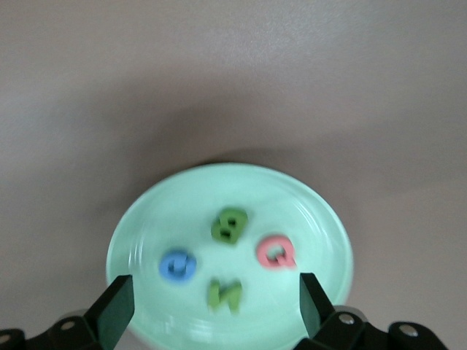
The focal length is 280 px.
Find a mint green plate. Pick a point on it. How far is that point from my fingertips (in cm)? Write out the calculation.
Where the fingertips would meet: at (216, 278), depth ≈ 16.4 cm
Mint green plate: at (172, 216), depth ≈ 23.4 cm
Ahead = object depth − fingertip depth = 23.4 − 16.4 = 7.0 cm
Right of the fingertips ≈ -4.1 cm
Down from the fingertips ≈ -2.6 cm
Straight-line distance = √(ahead² + right² + down²) = √(7.0² + (-4.1)² + (-2.6)²) = 8.5 cm
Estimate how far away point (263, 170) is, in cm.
20.1
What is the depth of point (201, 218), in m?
0.236
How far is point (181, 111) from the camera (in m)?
0.210
